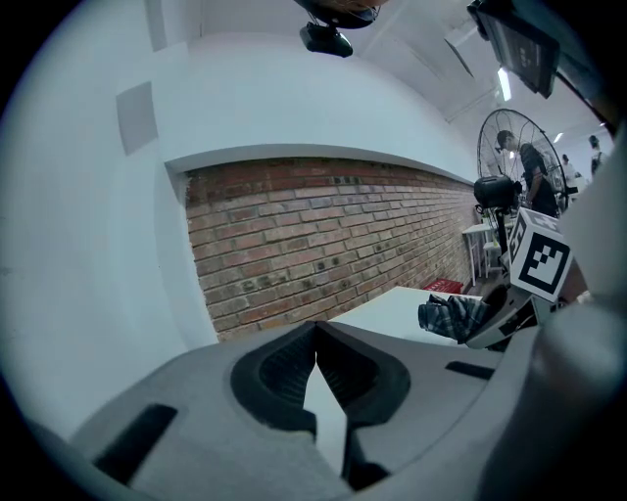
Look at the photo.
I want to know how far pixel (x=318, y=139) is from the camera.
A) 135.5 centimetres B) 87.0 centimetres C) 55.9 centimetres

C) 55.9 centimetres

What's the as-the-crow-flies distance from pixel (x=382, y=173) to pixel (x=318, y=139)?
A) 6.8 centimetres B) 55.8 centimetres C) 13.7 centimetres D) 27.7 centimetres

B) 55.8 centimetres

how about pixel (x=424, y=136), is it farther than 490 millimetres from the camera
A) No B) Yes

B) Yes

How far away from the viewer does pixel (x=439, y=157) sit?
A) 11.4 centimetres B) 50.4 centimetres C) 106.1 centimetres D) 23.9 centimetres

C) 106.1 centimetres

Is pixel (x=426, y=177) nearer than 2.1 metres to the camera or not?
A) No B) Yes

B) Yes

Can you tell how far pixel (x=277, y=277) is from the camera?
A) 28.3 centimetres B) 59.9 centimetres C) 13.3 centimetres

B) 59.9 centimetres

